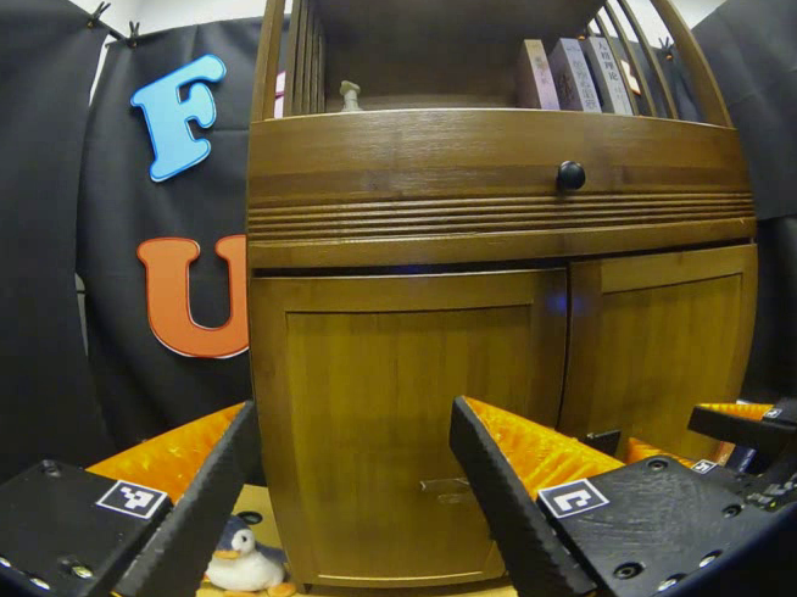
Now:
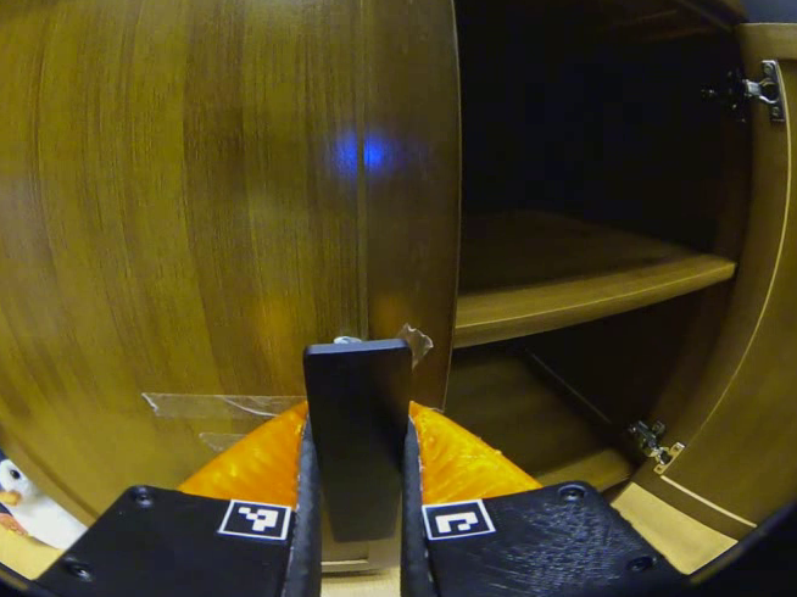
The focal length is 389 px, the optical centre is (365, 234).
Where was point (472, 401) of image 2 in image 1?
hidden
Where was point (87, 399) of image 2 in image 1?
[383, 496]
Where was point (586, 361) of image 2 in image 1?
hidden
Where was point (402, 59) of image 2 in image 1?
[549, 365]
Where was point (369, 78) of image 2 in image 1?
[536, 373]
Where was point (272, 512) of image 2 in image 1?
on the gripper
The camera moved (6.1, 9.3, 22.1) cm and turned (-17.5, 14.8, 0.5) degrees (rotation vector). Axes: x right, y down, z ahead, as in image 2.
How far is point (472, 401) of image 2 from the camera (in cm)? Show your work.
Same point in image 1: hidden, so can't triangulate
Estimated depth ≈ 44.3 cm
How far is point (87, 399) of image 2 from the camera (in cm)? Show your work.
Same point in image 1: (383, 496)
Lens distortion: too large to triangulate
Estimated depth ≈ 12.7 cm
